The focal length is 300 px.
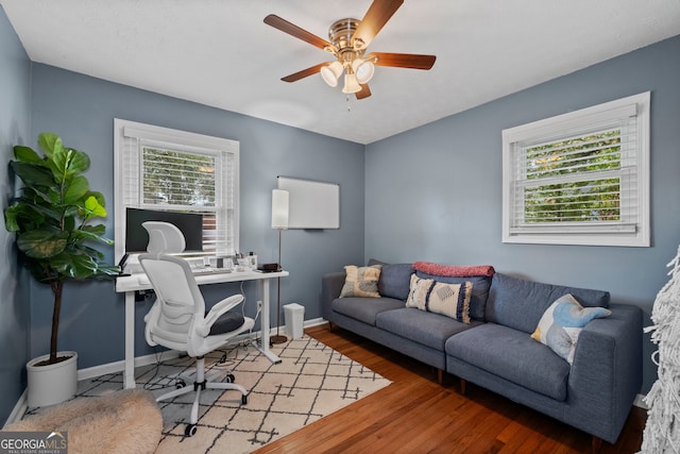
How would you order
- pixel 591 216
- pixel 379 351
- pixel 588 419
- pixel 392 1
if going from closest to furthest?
1. pixel 392 1
2. pixel 588 419
3. pixel 591 216
4. pixel 379 351

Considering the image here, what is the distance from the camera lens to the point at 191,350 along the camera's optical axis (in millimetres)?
1934

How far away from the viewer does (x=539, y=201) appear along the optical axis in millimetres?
2785

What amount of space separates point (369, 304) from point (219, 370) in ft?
5.16

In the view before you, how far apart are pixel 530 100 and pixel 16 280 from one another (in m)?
4.31

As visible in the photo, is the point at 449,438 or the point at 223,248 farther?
the point at 223,248

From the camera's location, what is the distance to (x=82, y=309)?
2553 mm

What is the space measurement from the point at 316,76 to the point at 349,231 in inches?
91.2

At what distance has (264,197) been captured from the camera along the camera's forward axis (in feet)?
11.8

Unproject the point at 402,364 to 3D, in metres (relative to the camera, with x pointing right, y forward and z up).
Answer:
(0.59, 2.86, -1.30)

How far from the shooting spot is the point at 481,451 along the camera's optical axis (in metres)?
1.73

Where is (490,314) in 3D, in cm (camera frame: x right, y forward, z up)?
(135, 270, -78)

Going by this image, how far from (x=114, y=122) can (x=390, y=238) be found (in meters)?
3.29

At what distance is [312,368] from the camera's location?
273 cm

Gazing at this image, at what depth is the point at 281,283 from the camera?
12.2 ft

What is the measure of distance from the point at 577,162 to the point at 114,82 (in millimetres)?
4099

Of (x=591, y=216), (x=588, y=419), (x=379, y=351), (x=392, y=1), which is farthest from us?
(x=379, y=351)

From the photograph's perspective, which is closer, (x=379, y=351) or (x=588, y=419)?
(x=588, y=419)

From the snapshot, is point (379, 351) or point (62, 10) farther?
point (379, 351)

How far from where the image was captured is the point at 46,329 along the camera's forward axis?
7.88 ft

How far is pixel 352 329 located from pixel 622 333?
7.39ft

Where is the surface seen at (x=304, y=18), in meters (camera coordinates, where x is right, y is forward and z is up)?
(-0.22, 1.86, 1.29)

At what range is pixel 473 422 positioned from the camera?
1.98 metres
